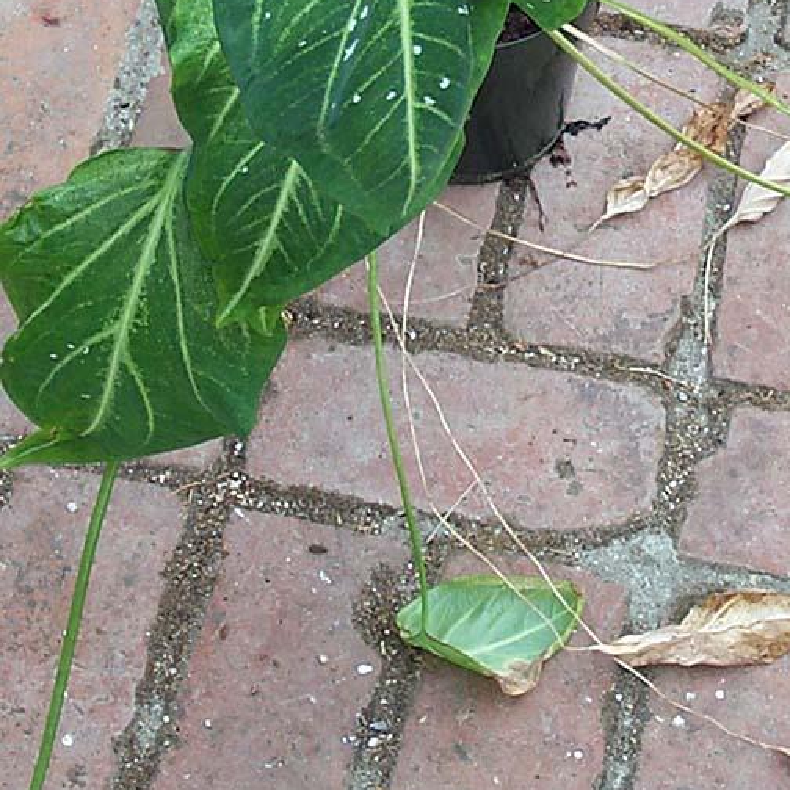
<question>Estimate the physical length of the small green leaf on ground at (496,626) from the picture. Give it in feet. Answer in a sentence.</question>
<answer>It's about 0.3 feet long.</answer>
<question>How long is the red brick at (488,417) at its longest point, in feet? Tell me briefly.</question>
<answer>close to 0.7 feet</answer>
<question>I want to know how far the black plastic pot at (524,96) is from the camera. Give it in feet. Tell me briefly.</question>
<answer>Close to 4.4 feet.</answer>
